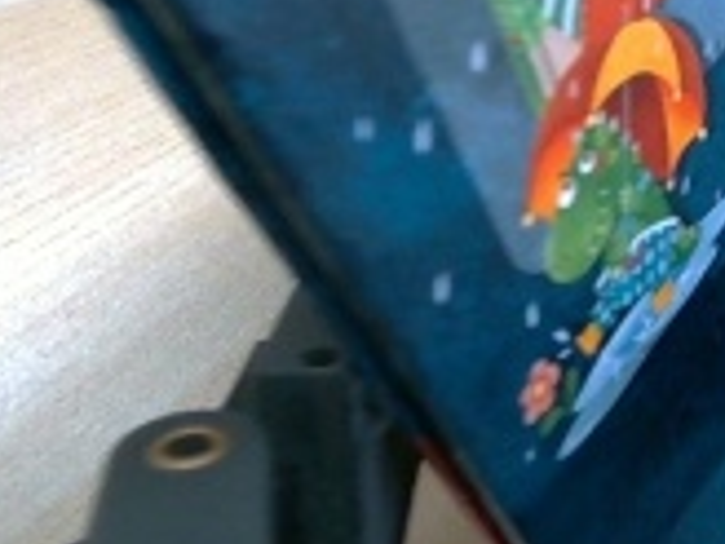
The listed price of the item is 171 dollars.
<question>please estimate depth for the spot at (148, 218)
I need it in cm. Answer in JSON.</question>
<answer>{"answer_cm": 18.2}</answer>
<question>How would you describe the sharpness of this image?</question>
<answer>The image is rather blurry and lacks fine detail.</answer>
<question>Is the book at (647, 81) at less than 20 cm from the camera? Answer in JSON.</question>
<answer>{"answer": true}</answer>
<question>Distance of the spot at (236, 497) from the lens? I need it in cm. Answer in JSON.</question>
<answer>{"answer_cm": 6.6}</answer>
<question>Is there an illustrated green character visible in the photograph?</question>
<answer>Yes, an illustrated green character is visible.</answer>
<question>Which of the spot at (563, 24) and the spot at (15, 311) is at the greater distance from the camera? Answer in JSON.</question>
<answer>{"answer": "spot at (15, 311)"}</answer>
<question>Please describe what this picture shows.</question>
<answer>The picture shows a dark blue illustrated item, apparently a book, with a green cartoon creature under an orange umbrella in the rain, beside a dark grey mechanical part and above a light wood-grain surface.</answer>
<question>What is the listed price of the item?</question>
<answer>171 dollars.</answer>
